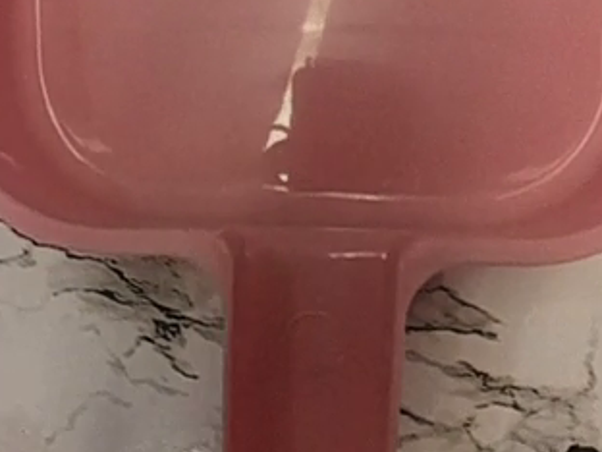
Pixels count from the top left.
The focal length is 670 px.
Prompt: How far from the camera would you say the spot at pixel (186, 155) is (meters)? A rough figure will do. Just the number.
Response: 0.13

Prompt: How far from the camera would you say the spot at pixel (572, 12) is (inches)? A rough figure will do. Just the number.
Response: 5

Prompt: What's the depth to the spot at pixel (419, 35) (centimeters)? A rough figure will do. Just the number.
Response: 12

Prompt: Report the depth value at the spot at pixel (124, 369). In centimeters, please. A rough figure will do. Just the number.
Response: 14

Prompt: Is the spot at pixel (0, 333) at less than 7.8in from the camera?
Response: yes

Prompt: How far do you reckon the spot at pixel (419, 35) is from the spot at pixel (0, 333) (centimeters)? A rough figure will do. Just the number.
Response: 11

